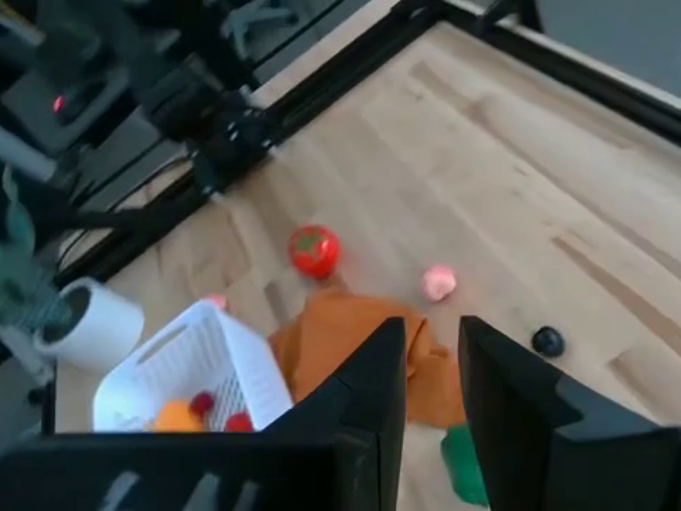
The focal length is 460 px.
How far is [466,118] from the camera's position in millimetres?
527

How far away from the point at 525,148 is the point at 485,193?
66 millimetres

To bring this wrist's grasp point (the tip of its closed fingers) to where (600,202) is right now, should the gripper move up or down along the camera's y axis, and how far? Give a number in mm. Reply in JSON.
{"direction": "up", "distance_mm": 66}

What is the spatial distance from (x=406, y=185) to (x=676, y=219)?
0.269 meters

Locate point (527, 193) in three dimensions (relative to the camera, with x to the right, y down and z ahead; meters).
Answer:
(0.183, -0.060, 0.431)

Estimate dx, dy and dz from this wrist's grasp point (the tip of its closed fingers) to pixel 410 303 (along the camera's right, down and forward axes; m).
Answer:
(0.045, 0.027, 0.328)

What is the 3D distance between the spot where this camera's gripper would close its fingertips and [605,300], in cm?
30.2

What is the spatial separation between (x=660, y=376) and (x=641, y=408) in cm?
2.6

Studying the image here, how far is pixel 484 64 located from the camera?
562 millimetres

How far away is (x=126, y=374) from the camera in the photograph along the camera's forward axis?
45.3cm

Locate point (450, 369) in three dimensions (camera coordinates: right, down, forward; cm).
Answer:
(9.0, 9.3, 36.8)

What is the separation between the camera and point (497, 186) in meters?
0.454

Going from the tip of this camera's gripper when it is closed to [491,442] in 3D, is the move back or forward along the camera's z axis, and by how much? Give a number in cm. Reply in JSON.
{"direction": "back", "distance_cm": 2.9}

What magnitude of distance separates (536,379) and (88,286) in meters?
0.626

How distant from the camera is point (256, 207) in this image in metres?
0.641

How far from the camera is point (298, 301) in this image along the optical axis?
509 millimetres

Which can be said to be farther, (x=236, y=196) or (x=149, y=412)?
(x=236, y=196)

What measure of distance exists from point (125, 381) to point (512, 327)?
0.359m

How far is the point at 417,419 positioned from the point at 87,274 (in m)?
0.588

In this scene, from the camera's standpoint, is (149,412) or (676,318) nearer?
(676,318)

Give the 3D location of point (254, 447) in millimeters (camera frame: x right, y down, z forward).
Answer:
(-6, 14, 35)

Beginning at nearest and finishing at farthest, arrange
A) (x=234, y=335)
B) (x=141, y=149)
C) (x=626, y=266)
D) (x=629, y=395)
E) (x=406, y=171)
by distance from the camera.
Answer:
(x=629, y=395), (x=626, y=266), (x=234, y=335), (x=406, y=171), (x=141, y=149)

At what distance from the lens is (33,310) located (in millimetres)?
537

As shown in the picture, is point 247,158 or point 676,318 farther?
point 247,158

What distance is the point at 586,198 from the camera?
39.6 cm

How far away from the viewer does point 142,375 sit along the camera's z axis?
1.514ft

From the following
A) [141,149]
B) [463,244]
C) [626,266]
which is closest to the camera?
[626,266]
